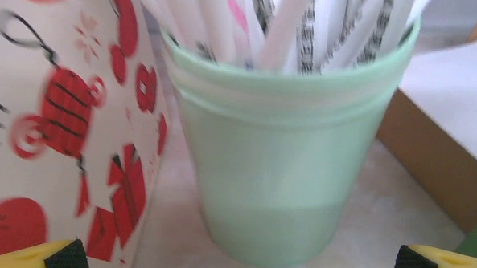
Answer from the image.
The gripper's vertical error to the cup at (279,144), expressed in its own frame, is 0.8 inches up.
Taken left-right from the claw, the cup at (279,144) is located 0.6 inches to the right.
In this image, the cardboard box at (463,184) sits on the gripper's right.
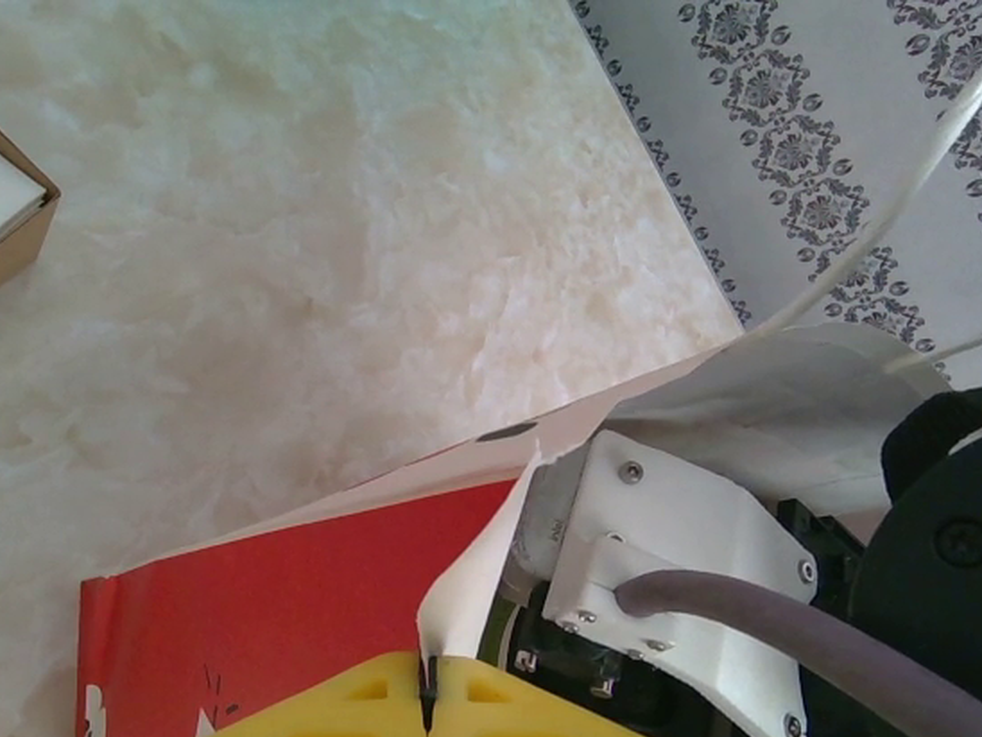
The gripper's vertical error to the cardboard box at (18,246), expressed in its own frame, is 0.8 inches up.
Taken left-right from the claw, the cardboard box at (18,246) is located 6.2 inches to the left.
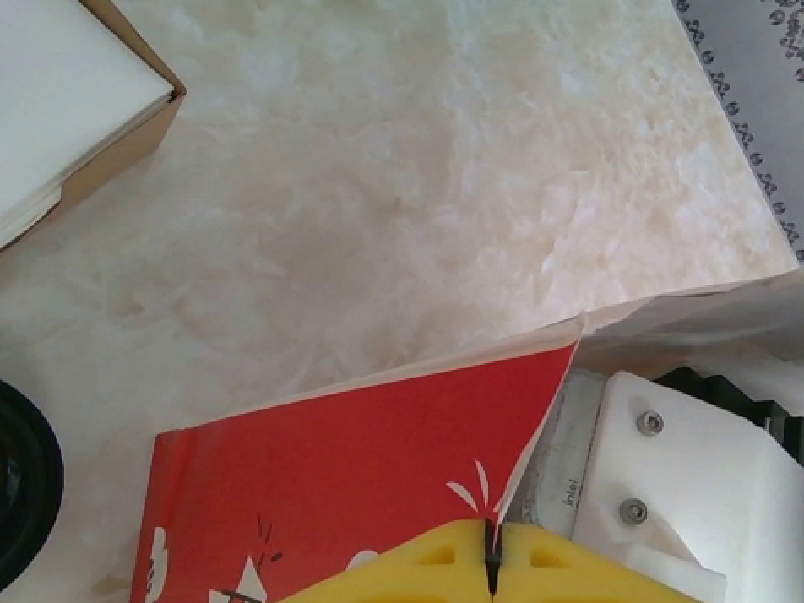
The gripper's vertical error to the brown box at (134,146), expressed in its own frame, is 0.5 inches up.
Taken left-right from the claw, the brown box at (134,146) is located 6.0 inches to the left.
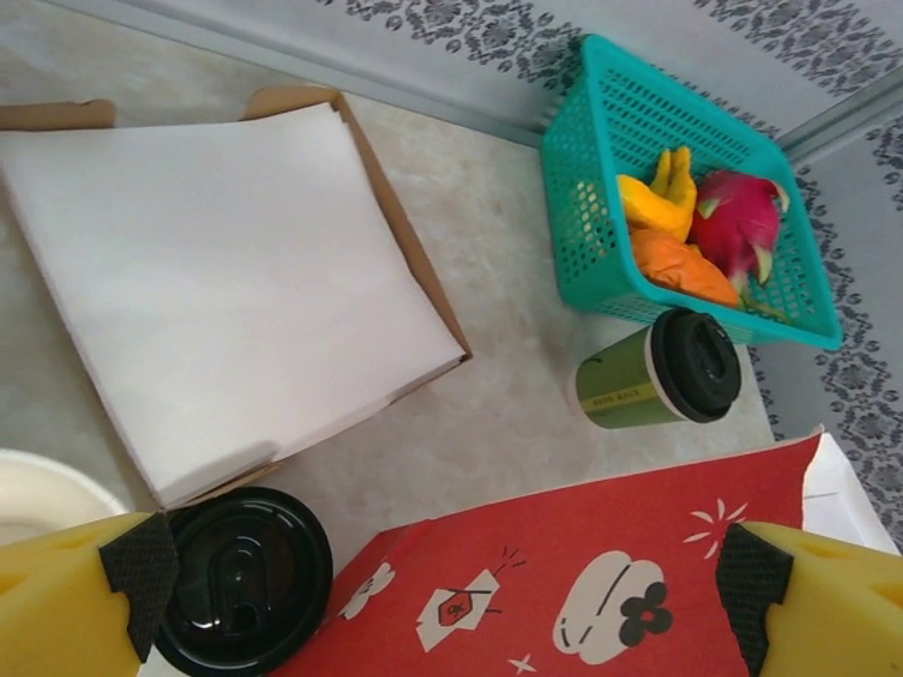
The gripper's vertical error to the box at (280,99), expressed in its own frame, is 2.2 inches up.
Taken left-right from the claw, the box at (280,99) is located 4.3 inches to the left.
